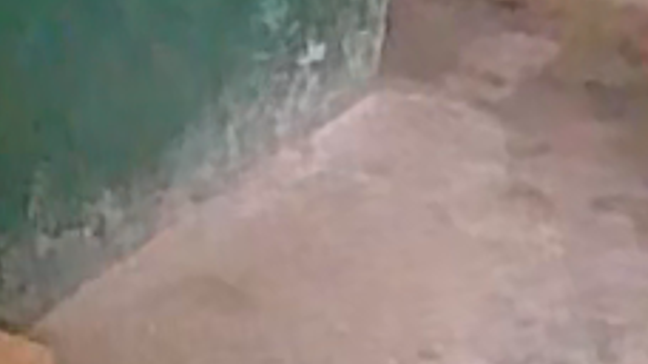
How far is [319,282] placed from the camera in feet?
7.192

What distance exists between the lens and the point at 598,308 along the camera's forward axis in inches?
87.33

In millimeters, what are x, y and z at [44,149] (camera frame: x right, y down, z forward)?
(-338, -40, 1913)

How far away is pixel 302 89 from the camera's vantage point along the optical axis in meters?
2.559

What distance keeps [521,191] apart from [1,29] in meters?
1.095

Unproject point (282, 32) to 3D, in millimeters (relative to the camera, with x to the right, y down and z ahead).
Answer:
(-63, -225, 2418)

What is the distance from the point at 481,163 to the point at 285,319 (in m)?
0.728

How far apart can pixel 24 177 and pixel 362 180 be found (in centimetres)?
79.3

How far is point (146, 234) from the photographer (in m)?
2.138

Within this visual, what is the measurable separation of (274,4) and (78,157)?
520 mm

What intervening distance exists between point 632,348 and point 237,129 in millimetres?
652

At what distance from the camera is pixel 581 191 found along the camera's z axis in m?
2.673

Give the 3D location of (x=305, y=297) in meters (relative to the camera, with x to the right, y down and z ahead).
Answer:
(-0.025, 0.155, 2.152)

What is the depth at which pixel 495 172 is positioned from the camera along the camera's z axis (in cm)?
269.9

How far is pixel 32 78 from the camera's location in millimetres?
1883

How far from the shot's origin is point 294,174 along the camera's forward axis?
2568 millimetres

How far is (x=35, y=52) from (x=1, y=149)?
0.396 ft

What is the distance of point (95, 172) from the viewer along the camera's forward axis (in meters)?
1.999
